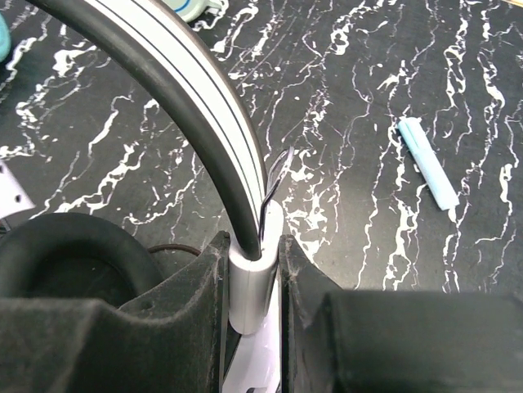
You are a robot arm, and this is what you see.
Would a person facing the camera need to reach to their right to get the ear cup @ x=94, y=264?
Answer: Yes.
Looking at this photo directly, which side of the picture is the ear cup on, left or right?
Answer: Left.
